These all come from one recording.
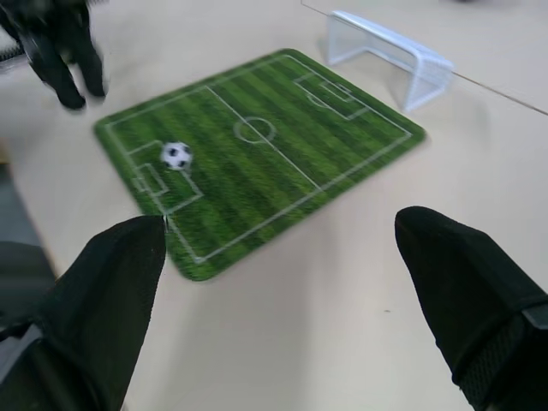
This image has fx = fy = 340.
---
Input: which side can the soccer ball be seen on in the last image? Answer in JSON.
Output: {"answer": "left"}
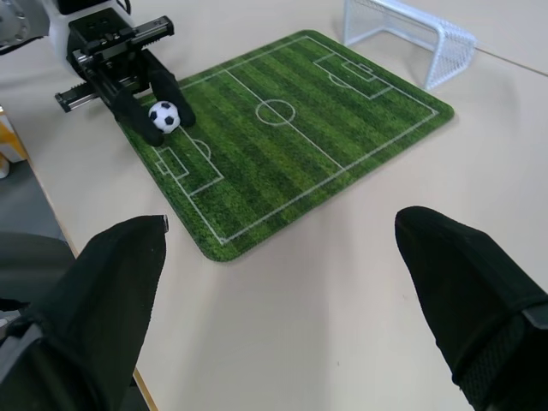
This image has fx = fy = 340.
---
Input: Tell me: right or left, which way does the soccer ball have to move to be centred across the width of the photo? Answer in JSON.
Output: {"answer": "right"}
